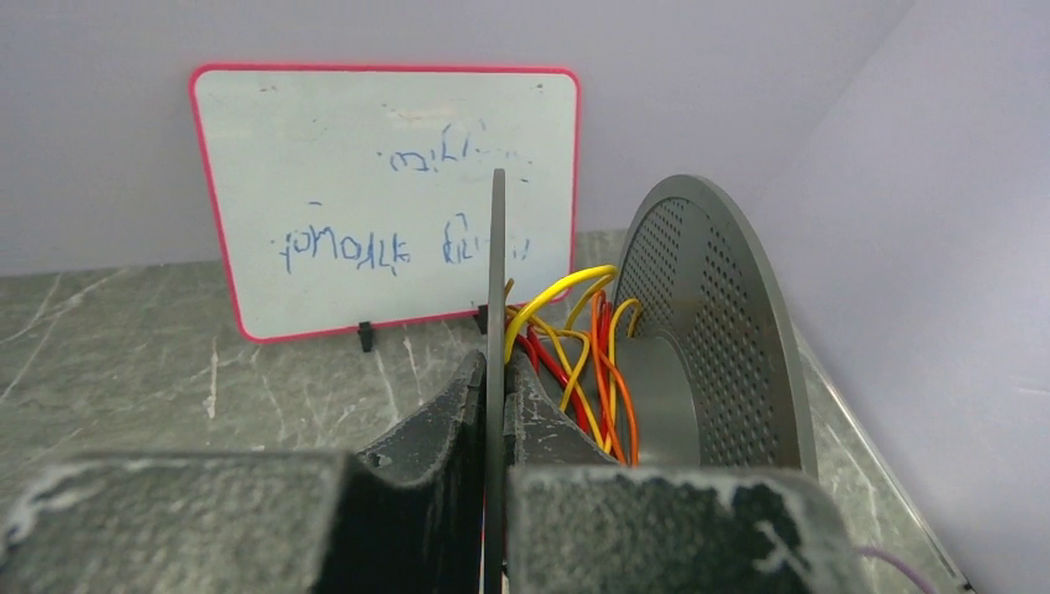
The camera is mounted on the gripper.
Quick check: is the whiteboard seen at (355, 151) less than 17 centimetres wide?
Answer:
No.
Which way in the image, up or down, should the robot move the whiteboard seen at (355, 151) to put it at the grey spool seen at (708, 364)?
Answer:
Down.
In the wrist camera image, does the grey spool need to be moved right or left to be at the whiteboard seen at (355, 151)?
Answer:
Left.
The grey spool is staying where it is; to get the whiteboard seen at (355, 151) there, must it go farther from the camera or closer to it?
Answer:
Closer.
